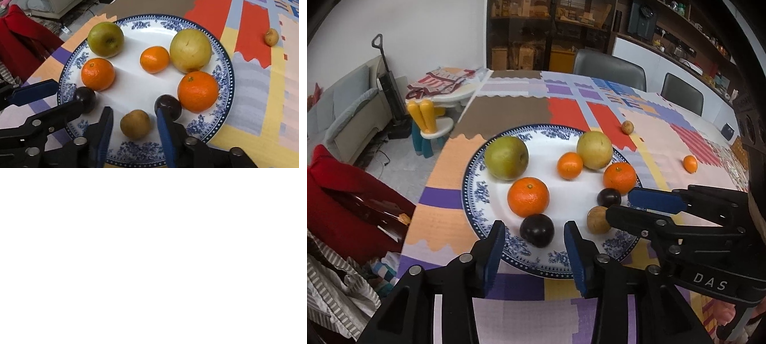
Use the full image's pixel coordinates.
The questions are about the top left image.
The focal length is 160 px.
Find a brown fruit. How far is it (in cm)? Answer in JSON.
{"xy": [135, 124], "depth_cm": 13.1}
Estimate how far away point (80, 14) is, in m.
1.857
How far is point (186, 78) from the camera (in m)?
0.144
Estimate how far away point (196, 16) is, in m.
0.249
